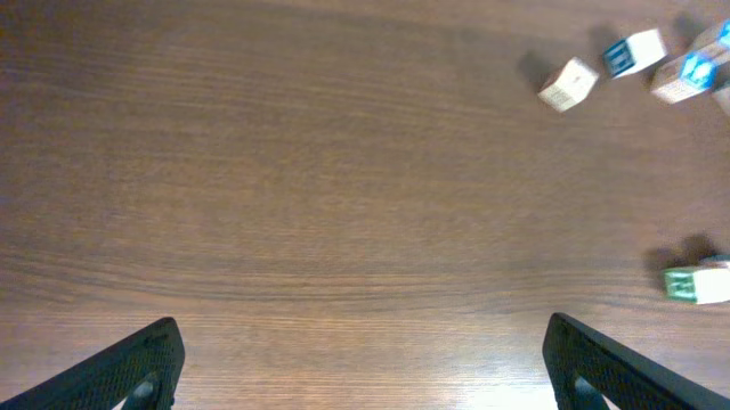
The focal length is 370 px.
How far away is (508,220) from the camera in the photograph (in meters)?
0.346

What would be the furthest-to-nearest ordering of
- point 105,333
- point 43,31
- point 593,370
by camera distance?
point 43,31, point 105,333, point 593,370

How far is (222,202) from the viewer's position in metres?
0.311

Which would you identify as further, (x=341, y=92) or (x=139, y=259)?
(x=341, y=92)

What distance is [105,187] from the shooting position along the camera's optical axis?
299 millimetres

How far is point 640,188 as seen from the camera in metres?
0.371

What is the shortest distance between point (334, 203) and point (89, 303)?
0.208m

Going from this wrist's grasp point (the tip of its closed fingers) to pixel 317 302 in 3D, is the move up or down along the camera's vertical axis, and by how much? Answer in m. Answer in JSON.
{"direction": "down", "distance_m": 0.048}

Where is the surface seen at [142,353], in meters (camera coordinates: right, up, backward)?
(-0.048, -0.032, -0.079)

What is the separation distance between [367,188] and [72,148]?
245 mm

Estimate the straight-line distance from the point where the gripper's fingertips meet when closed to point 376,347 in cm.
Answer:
23.6

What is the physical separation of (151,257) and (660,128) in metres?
0.505

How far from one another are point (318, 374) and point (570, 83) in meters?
0.341

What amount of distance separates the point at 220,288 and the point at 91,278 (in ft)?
0.324

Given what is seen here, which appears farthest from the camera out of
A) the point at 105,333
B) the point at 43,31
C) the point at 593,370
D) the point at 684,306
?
the point at 684,306

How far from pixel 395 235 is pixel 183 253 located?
178 millimetres

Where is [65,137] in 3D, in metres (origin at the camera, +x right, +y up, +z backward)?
(-0.245, 0.056, -0.299)

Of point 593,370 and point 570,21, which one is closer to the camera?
point 593,370

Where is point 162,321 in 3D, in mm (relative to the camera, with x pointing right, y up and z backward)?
(-49, -28, -89)

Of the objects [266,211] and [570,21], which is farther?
[570,21]

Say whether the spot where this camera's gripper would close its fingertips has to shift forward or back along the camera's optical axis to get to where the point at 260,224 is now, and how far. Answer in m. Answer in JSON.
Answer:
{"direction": "forward", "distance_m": 0.218}

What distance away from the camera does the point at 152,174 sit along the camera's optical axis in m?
0.305

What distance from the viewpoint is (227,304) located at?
0.988 feet

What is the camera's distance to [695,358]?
0.357 metres

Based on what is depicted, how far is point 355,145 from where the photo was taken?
0.333 m

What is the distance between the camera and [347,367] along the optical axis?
1.014 ft

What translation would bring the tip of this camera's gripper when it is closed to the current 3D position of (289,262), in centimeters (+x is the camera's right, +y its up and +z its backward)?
(-6.4, -1.4, -21.7)
